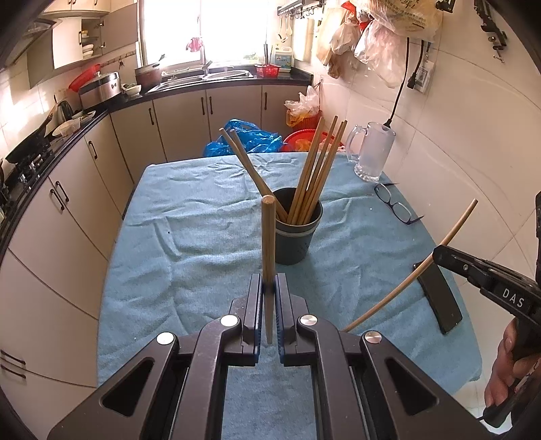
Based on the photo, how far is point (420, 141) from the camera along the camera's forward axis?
1.620 ft

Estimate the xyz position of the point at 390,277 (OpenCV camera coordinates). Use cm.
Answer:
(22.4, 9.4, 32.9)

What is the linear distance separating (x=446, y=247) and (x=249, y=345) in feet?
0.59

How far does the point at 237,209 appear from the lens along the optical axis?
16.46 inches

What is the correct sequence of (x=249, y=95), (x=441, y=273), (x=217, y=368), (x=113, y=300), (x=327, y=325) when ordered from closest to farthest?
1. (x=217, y=368)
2. (x=327, y=325)
3. (x=113, y=300)
4. (x=441, y=273)
5. (x=249, y=95)

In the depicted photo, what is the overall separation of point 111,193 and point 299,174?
130.2 centimetres

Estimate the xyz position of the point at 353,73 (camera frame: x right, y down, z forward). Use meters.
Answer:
(0.392, -0.708, 0.719)

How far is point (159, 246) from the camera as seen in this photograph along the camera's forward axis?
0.35 m

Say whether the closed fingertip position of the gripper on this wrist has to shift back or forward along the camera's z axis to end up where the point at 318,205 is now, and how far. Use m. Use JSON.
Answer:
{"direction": "forward", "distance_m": 0.168}

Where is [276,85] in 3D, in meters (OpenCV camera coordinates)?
(0.048, -0.925, 1.148)

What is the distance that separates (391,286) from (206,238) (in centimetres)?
34.7

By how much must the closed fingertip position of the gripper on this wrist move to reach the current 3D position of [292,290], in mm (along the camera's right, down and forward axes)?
(37, 65, 181)

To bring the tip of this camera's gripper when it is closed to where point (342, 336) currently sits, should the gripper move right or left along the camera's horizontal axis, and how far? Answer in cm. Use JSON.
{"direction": "right", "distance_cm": 3.0}

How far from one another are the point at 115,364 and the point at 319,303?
336 millimetres

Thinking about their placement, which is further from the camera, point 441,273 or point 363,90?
point 363,90

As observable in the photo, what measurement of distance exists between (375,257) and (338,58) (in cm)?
95.5

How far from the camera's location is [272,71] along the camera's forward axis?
45.15 inches

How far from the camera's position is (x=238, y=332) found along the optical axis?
0.253 feet

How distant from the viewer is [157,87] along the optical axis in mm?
1142

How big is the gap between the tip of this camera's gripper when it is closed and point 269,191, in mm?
163

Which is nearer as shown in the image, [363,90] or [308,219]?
[308,219]

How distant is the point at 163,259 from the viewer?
330mm

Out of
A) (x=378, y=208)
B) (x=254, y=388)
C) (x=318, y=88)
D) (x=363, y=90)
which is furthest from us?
(x=318, y=88)

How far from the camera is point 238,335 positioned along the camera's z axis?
0.08 meters

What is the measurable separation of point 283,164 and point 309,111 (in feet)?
2.54

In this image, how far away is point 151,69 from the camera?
1066 mm

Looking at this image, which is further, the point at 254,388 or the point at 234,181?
the point at 234,181
